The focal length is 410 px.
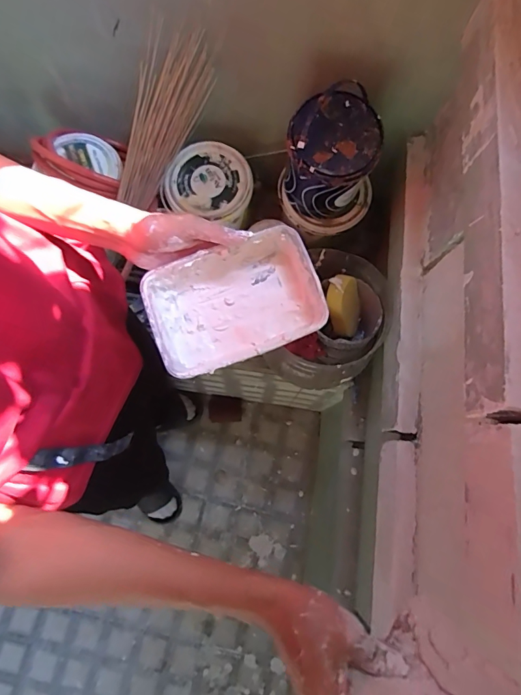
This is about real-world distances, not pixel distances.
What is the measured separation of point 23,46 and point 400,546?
3.481 feet

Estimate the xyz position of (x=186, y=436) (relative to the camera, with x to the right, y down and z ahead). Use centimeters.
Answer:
(-24.8, 28.8, 139.3)

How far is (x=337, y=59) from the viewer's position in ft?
2.200

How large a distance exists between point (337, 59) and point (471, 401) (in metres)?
0.593

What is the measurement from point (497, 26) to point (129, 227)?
521 millimetres

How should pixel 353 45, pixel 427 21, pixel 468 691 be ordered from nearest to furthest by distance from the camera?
pixel 468 691 → pixel 427 21 → pixel 353 45

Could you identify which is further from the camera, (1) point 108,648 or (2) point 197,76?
(1) point 108,648

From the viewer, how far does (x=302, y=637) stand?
34.3 cm

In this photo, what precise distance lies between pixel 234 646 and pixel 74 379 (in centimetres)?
118.6

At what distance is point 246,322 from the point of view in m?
0.436

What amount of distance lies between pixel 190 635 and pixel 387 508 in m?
0.919

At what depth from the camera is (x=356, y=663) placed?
0.350 m

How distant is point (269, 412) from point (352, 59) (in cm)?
103.5

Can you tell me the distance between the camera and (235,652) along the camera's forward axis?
4.080ft

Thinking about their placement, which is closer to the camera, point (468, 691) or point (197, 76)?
point (468, 691)

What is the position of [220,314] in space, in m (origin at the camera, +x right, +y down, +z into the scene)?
(-0.044, -0.038, 0.439)

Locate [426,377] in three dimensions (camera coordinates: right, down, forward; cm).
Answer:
(25.6, 4.3, 64.9)

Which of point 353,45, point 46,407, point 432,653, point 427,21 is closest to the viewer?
point 432,653

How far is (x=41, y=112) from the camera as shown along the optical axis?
2.764ft

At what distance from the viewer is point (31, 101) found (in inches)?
32.41

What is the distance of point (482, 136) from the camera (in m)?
0.499

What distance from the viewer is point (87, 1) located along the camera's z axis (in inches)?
24.52

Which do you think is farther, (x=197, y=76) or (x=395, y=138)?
(x=395, y=138)
